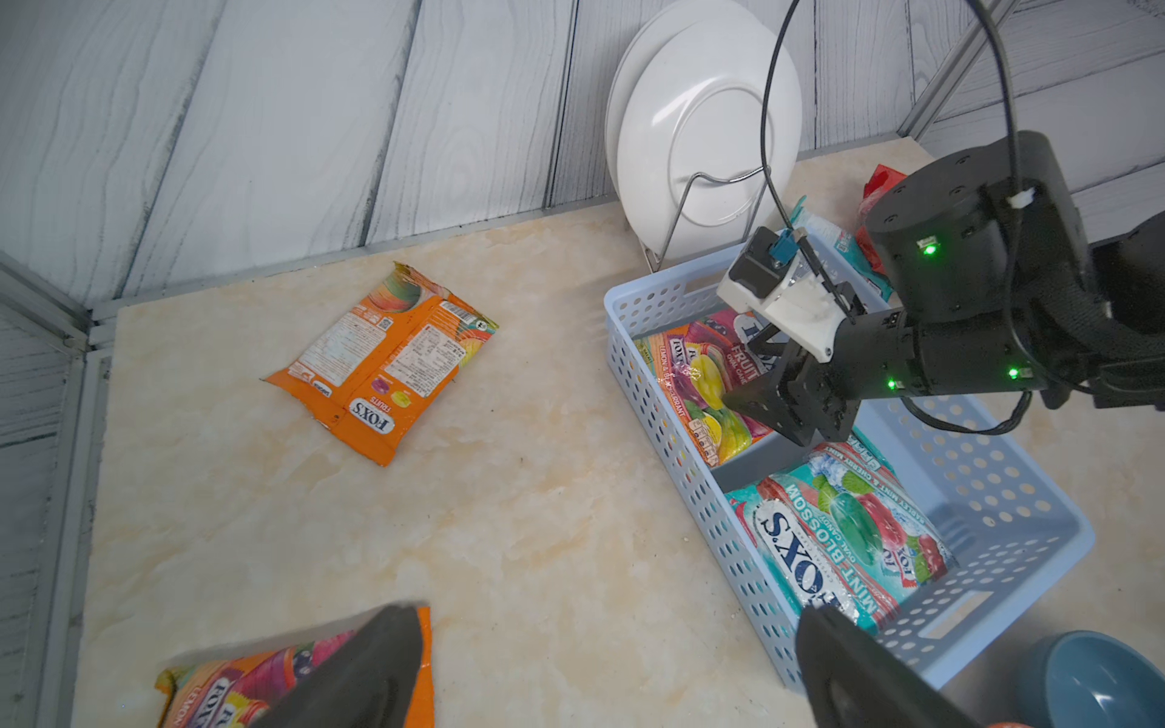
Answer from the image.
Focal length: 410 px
### is the orange candy bag at pixel (382, 362) over 0.06 m wide
True or false?
True.

### Please report the distance between the lens and the light blue basket. Use meters. Leave out the unit.
0.335

